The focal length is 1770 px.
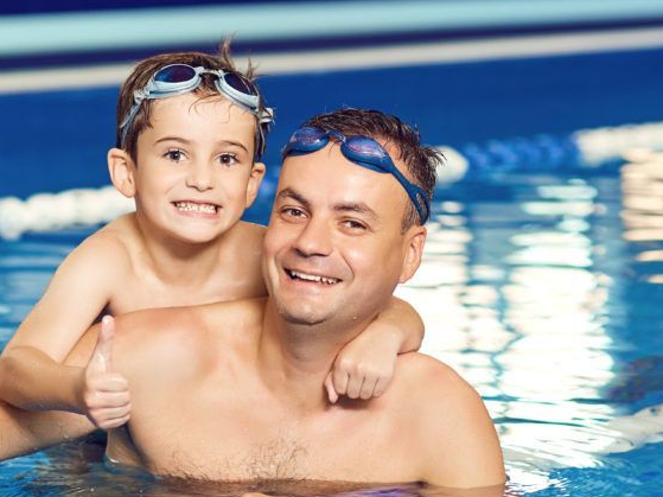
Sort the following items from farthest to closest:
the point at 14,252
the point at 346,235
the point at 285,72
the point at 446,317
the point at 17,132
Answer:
the point at 285,72 > the point at 17,132 > the point at 14,252 > the point at 446,317 > the point at 346,235

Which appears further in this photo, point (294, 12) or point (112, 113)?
point (294, 12)

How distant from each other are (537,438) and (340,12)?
29.5 ft

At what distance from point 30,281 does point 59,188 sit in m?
1.50

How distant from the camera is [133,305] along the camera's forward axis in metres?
3.25

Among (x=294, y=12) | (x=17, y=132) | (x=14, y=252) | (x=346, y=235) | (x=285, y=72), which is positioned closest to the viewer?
(x=346, y=235)

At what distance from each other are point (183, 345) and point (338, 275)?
1.30 ft

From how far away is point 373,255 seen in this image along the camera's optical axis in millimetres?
2669

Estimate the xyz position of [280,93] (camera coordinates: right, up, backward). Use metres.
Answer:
(-0.25, 0.76, -8.74)

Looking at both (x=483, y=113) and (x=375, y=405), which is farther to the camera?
(x=483, y=113)

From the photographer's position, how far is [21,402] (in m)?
2.82

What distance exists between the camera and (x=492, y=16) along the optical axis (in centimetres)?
1291

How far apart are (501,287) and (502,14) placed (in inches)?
324

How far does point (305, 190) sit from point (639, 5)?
454 inches

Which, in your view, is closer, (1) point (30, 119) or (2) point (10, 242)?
(2) point (10, 242)

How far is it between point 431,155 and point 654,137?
5.37 meters

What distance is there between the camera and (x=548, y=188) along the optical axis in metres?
6.81

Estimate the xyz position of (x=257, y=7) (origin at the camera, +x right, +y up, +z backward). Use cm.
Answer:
(-49, 162, -1197)

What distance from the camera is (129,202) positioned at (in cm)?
633

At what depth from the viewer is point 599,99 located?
920 cm

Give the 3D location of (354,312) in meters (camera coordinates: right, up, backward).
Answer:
(0.03, -0.10, -2.72)

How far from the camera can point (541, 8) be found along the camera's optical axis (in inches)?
521

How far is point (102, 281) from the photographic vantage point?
3185 mm
